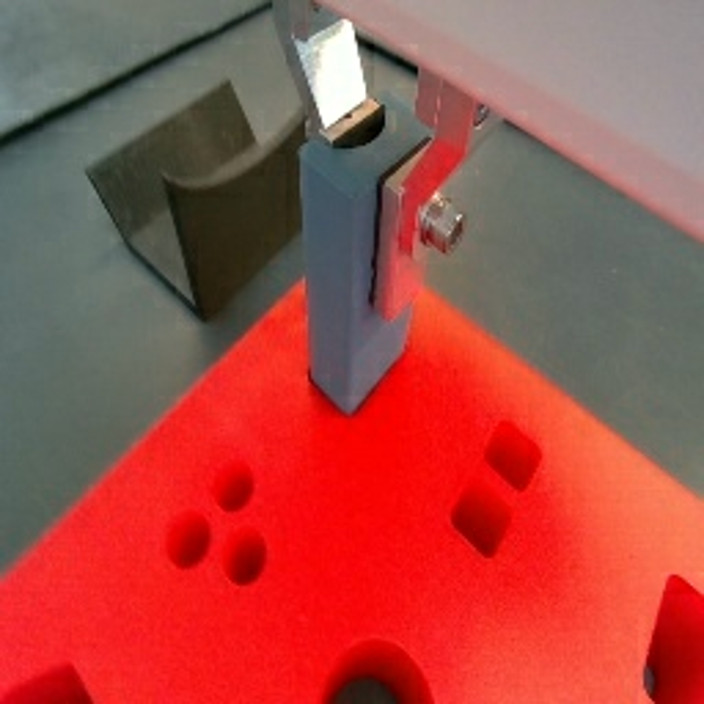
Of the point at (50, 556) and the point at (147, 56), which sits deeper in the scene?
point at (147, 56)
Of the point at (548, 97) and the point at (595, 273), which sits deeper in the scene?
point at (595, 273)
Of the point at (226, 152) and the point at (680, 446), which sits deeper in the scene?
point at (226, 152)
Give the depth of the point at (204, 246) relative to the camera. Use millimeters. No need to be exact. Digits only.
234
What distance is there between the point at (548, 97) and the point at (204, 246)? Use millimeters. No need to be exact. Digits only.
200
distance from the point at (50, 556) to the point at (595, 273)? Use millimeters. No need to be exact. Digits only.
318
